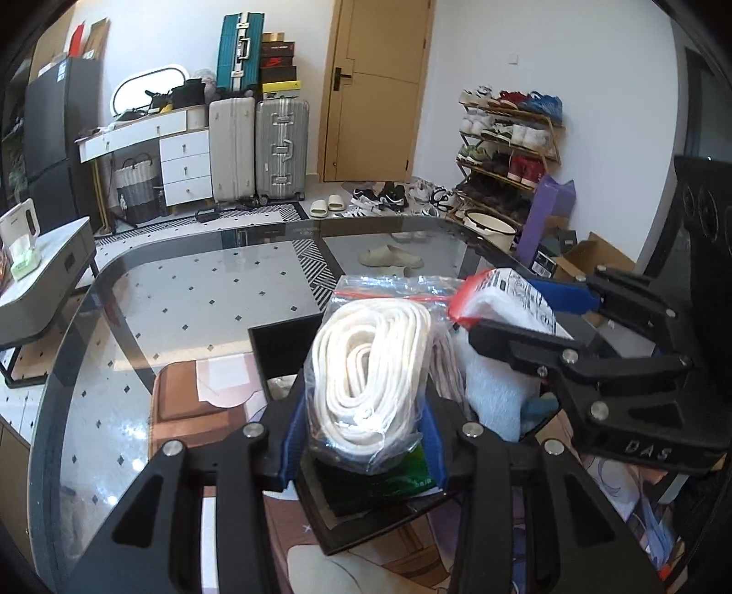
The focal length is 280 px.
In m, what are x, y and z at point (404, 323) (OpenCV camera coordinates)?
(0.018, 0.009, 0.123)

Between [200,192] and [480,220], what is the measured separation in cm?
170.4

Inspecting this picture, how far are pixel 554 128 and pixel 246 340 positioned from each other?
1.83 meters

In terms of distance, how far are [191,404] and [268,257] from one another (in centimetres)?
24.4

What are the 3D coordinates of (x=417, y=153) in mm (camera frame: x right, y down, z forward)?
(513, -1455, 2406)

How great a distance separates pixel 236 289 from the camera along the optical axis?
11.79 inches

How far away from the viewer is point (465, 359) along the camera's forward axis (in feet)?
0.45

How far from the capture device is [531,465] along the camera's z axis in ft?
0.21

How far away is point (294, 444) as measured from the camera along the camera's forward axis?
77mm

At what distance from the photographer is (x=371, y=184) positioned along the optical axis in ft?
7.85

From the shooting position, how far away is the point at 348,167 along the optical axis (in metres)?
2.33

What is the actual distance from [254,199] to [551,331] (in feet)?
6.44

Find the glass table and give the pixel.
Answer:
[183,302]

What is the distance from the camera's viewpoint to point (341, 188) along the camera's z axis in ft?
7.29

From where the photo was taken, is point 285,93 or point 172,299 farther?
point 285,93

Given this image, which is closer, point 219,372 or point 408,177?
point 219,372

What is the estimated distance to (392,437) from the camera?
9.2 centimetres

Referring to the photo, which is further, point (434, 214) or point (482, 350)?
point (434, 214)
